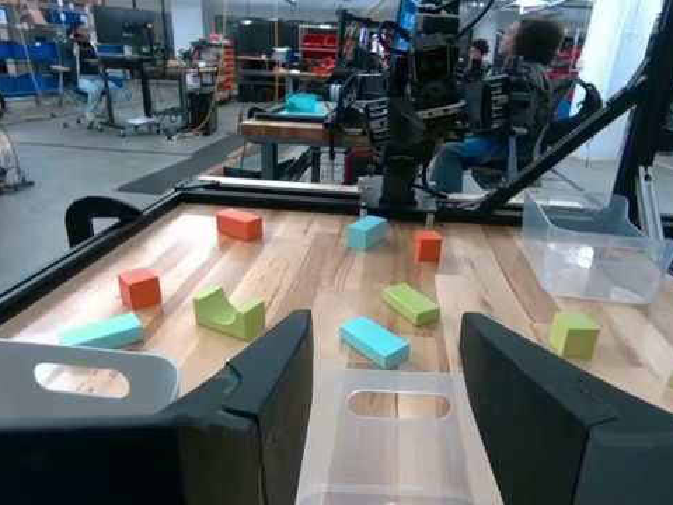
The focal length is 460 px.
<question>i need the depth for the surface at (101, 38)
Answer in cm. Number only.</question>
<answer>459</answer>
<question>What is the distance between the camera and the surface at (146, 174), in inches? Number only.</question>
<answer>163</answer>
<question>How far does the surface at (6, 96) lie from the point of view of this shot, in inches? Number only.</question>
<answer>173</answer>
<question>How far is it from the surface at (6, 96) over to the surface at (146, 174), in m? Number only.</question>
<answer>1.63</answer>
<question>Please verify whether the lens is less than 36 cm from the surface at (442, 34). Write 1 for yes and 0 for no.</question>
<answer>0</answer>
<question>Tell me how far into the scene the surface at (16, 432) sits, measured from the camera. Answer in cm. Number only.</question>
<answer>4</answer>
